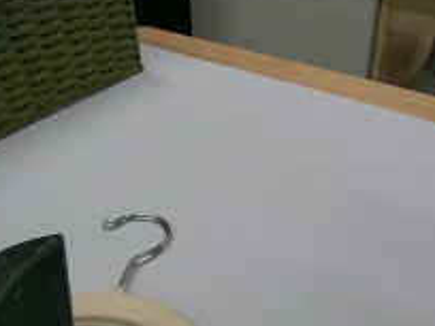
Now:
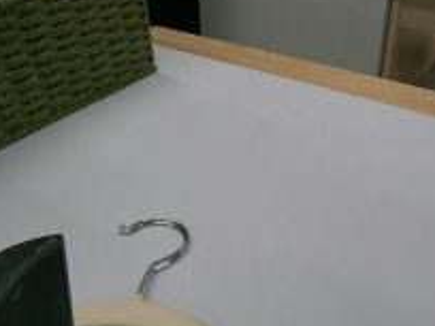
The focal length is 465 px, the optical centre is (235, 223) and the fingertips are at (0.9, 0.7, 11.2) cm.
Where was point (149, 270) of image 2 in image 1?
[130, 263]
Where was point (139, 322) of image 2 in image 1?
[120, 314]
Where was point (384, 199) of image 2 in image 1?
[366, 197]
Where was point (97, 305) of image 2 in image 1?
[78, 297]
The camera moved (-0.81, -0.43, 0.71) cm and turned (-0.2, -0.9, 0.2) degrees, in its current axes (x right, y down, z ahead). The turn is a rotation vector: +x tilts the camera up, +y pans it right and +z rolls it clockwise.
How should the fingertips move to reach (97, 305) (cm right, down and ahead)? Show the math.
Same point in image 1: (78, 297)
Lens distortion: small, but the parallax is too slight for a reliable depth
Depth by eye ≈ 27.3 cm
Right of the camera = (x - centre x) × depth / focal length = (97 - 235) × 27.3 / 465 = -8.1 cm
Down from the camera = (y - centre y) × depth / focal length = (305 - 223) × 27.3 / 465 = 4.8 cm
From the fingertips = (right, down, depth) - fingertips = (-8.1, 4.8, 27.3) - (0.9, 0.7, 11.2) = (-9.0, 4.1, 16.1) cm
Would the fingertips close on that exact spot? no
